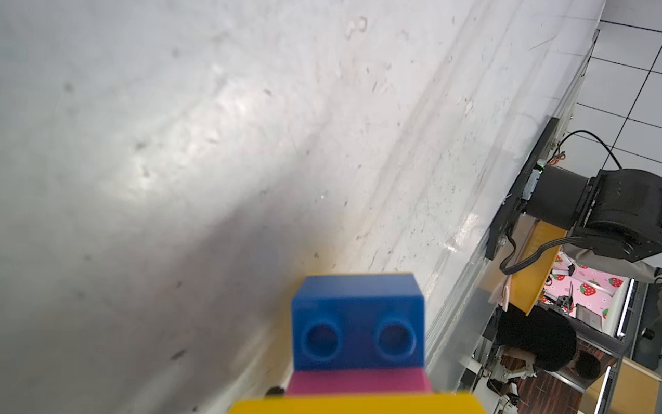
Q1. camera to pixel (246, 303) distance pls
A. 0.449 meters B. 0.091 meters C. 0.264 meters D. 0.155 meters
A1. B. 0.091 meters

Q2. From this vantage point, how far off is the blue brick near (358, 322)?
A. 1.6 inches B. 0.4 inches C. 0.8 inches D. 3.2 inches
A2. D. 3.2 inches

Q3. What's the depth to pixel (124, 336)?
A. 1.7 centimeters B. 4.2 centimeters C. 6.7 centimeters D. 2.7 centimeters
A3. C. 6.7 centimeters

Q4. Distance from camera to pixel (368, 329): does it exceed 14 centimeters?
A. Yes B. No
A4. B. No

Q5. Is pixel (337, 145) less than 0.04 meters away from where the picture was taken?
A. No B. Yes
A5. A. No

